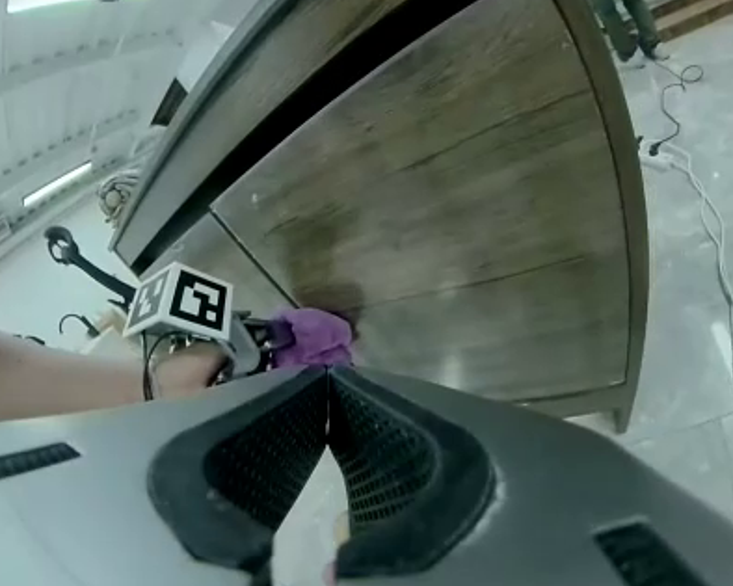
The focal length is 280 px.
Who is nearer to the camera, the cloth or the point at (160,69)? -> The cloth.
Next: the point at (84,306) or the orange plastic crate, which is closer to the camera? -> Orange plastic crate not found.
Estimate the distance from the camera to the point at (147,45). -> 173.5 centimeters.
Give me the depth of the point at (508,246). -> 22.3 centimeters.
